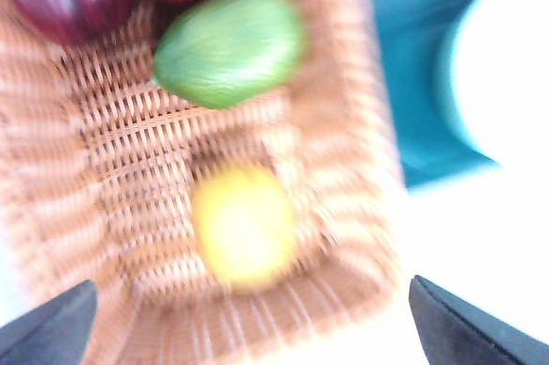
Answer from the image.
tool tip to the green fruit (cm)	14.4
